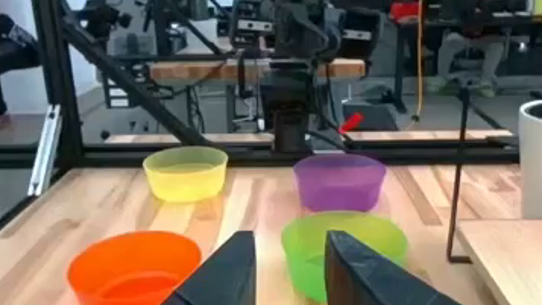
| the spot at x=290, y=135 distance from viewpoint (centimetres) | 78 |
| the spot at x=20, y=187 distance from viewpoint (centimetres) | 80 |
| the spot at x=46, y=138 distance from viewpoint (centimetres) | 74 |
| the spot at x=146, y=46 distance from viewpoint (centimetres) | 223 |
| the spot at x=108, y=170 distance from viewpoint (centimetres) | 79 |
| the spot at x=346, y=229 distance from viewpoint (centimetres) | 51 |
